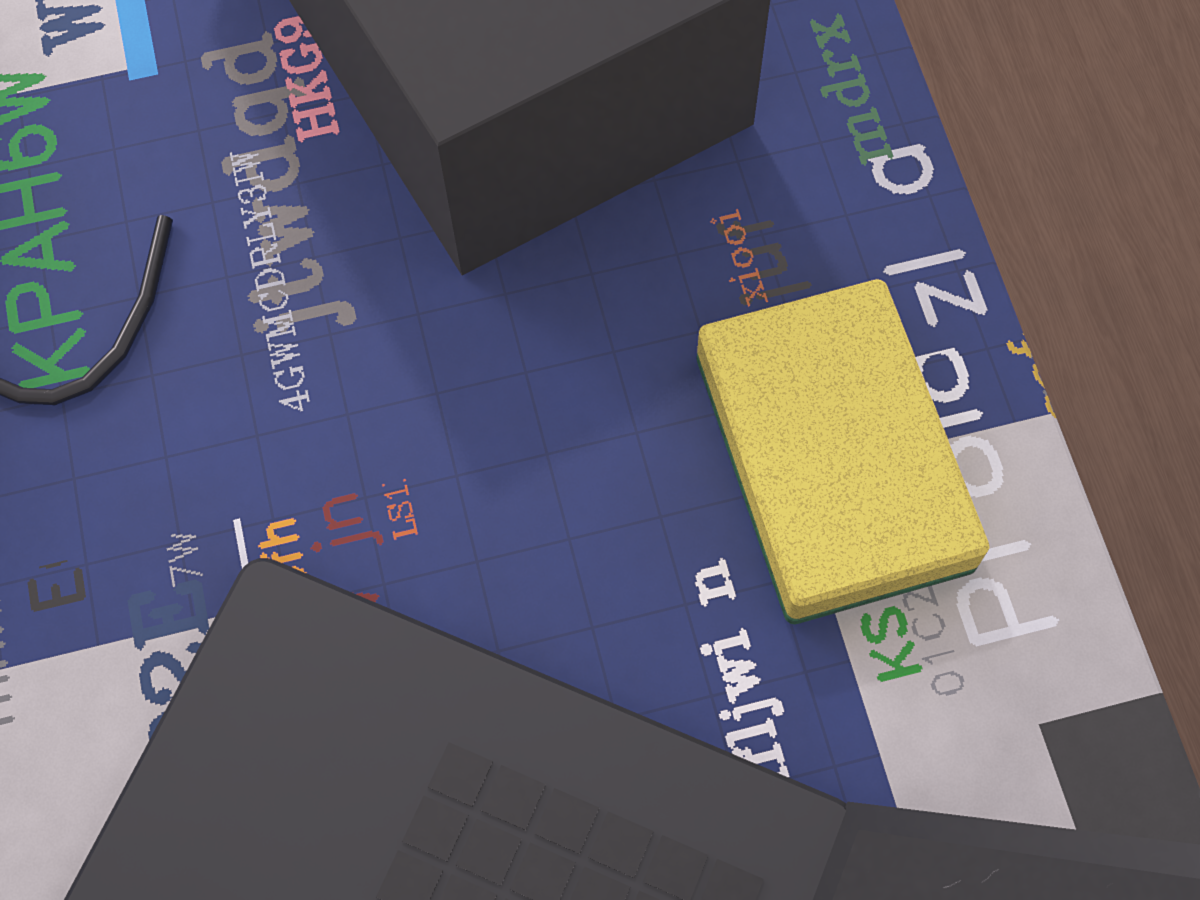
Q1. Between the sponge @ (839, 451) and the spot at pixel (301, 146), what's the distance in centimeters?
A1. About 24.3 cm

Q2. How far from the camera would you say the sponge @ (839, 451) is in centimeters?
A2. About 57.6 cm

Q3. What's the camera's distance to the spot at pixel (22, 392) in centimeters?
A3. About 60.8 cm

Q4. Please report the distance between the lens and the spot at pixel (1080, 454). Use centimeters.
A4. About 140.7 cm

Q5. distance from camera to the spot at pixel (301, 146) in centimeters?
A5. About 65.2 cm

